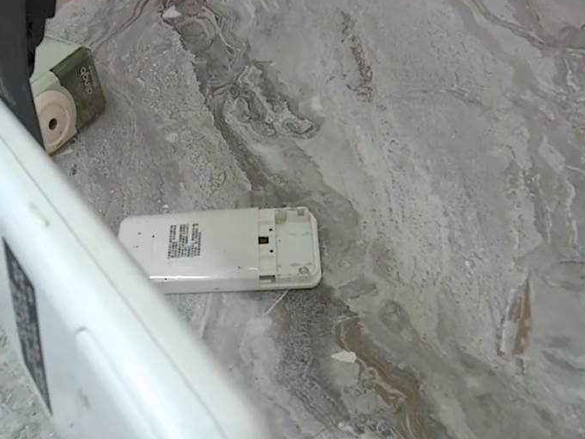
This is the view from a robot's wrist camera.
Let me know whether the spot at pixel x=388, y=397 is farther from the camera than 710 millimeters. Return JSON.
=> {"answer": false}
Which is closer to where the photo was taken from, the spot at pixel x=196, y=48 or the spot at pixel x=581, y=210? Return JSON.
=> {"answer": "spot at pixel x=581, y=210"}
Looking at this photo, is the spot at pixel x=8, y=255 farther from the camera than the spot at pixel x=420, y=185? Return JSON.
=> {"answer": false}
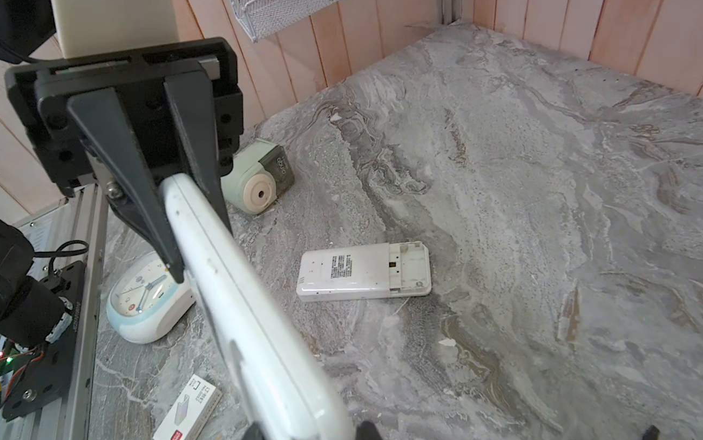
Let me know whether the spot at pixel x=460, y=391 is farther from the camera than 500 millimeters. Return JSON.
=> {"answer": false}
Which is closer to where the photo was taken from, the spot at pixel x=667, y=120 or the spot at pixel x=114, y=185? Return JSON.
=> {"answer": "spot at pixel x=114, y=185"}
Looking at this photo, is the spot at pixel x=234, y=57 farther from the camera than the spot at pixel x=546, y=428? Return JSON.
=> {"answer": false}
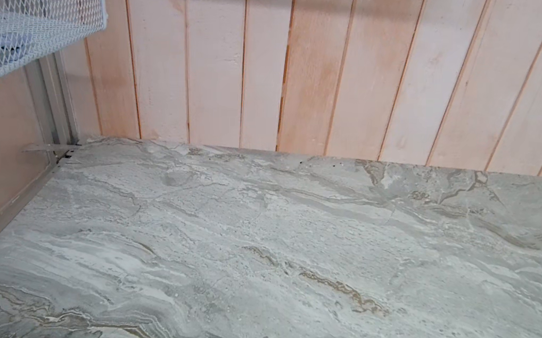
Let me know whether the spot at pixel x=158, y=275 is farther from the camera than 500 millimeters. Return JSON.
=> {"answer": false}
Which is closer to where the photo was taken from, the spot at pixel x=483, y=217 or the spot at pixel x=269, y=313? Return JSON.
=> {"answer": "spot at pixel x=269, y=313"}
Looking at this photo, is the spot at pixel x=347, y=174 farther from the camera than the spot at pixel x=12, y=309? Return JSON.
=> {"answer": true}
